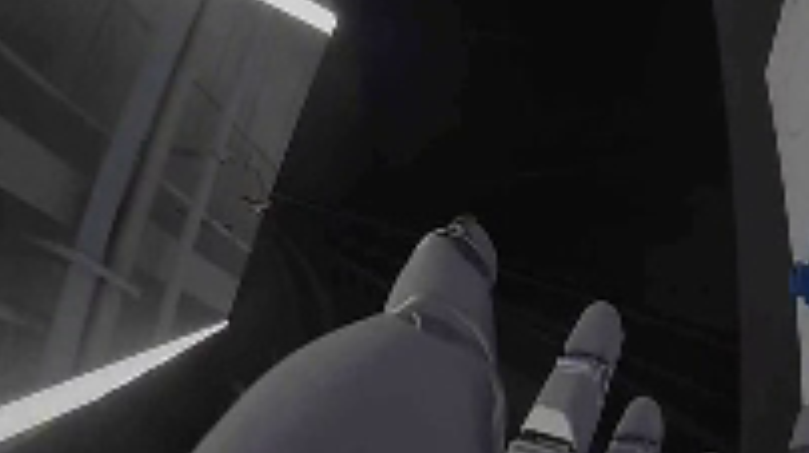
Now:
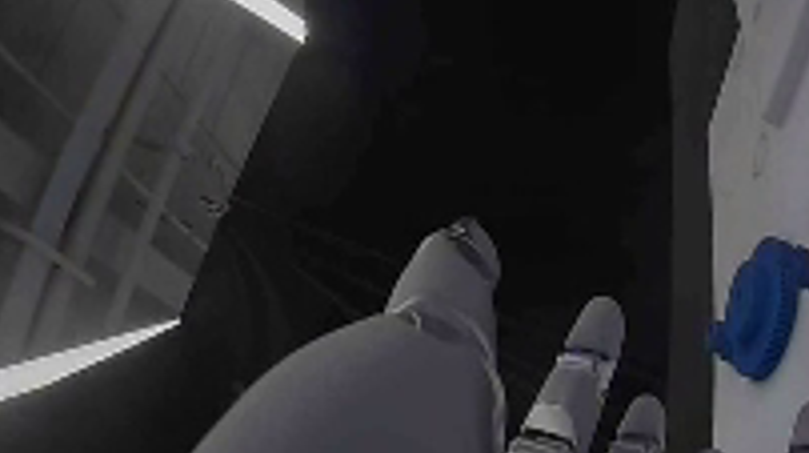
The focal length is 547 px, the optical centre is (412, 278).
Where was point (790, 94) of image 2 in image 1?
out of view
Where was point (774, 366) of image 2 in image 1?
out of view
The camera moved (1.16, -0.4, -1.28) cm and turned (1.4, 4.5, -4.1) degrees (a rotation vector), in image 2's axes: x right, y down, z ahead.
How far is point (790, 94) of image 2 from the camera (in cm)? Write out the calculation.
Same point in image 1: out of view, so can't triangulate
Depth ≈ 19.9 cm
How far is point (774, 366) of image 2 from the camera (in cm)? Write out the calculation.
Same point in image 1: out of view, so can't triangulate
Depth ≈ 17.7 cm
